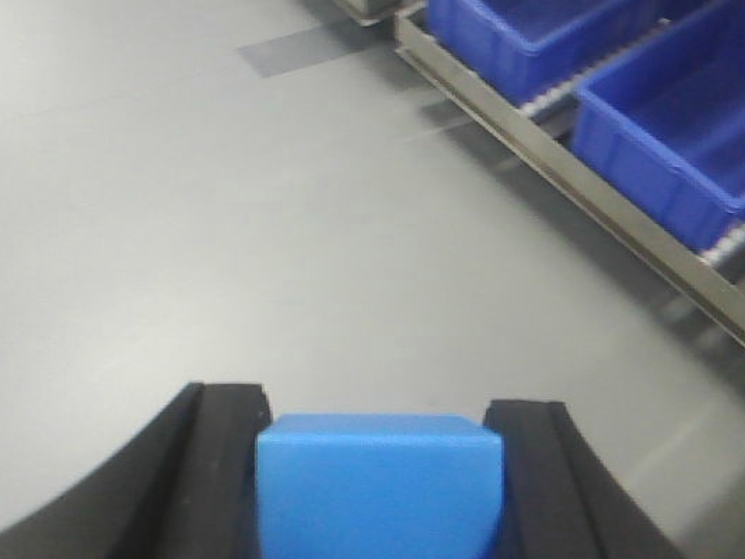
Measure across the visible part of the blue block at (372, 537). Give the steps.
Physical span ≈ 3.5 cm
Endpoints: (259, 536), (493, 539)
Span in pixels = sqrt((493 - 259)^2 + (539 - 536)^2) = 234 px
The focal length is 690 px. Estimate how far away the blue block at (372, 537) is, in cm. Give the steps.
Depth = focal length * physical span / span in pixels = 690 * 3.5 / 234 = 10.3 cm
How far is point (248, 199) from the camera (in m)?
1.50
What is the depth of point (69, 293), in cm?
139.7
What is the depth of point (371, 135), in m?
1.64
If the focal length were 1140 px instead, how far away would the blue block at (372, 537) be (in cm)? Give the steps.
Depth = focal length * physical span / span in pixels = 1140 * 3.5 / 234 = 17.1 cm
